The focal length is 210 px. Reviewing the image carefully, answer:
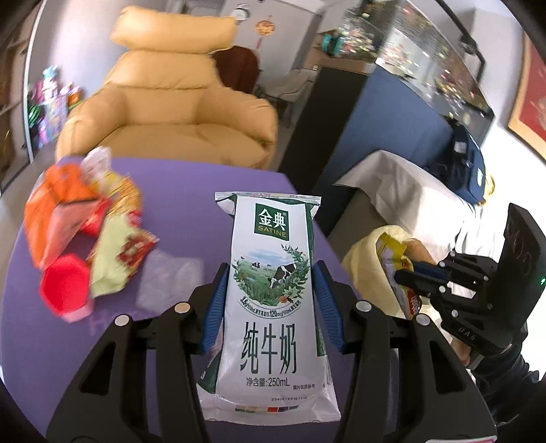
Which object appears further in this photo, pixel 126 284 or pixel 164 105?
pixel 164 105

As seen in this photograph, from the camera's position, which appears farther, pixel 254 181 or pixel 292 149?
pixel 292 149

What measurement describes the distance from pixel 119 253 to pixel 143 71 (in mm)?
936

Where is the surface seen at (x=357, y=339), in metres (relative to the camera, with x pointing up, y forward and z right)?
(-0.045, 0.063, 0.032)

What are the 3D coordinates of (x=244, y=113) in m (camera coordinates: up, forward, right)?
(0.363, 0.663, -0.091)

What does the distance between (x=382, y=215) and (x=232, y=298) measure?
2.058ft

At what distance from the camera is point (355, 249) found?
0.42m

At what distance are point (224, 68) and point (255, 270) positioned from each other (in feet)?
6.96

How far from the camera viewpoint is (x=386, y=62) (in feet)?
1.57

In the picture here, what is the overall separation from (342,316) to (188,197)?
1.054 feet

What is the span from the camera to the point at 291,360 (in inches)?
3.32

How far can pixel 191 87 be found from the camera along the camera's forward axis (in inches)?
31.52

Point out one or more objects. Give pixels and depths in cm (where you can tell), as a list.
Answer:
- red cup (67, 283)
- purple table (191, 204): 32.8 cm
- yellowish bag (365, 273): 35.1 cm

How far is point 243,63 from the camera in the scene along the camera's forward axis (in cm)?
160.8

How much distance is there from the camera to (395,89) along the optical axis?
510 millimetres

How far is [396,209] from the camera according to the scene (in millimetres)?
560

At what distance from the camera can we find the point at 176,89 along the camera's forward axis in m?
0.77

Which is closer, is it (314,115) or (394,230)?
(394,230)
